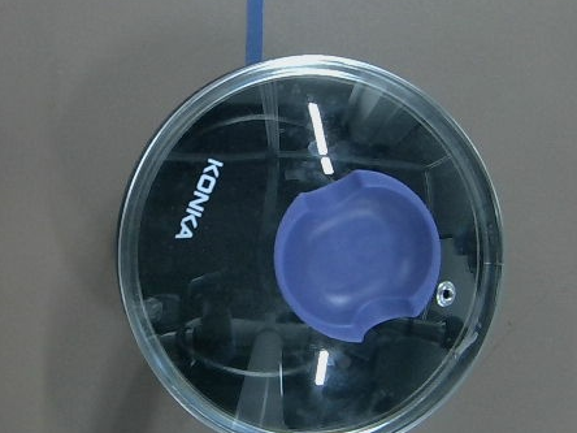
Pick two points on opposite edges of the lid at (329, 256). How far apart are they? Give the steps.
Actual size: about 17.4 cm
Edges: (118, 256), (500, 256)
Size in the image = 500 - 118 = 382 px
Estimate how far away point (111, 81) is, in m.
0.346
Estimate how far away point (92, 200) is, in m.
0.341
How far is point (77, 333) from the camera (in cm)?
33.5
